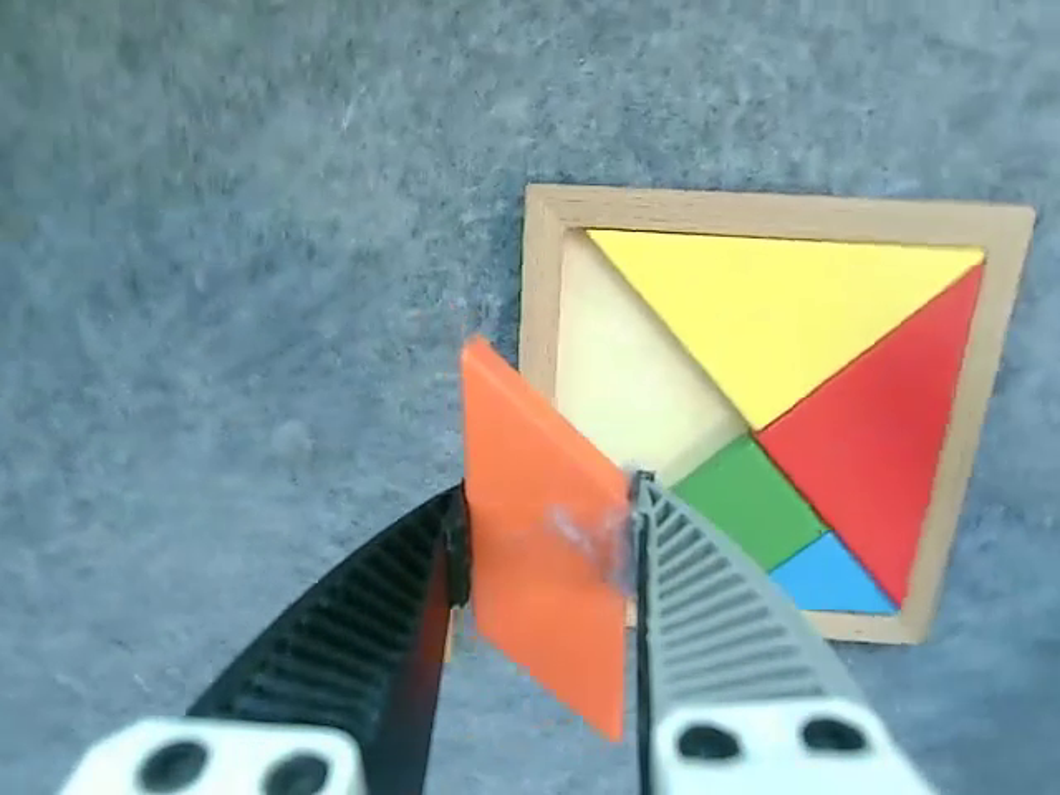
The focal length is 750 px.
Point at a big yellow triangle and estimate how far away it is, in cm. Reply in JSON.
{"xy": [770, 315], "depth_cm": 18.6}
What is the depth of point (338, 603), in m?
0.099
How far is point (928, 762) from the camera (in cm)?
23.7
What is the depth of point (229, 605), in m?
0.226
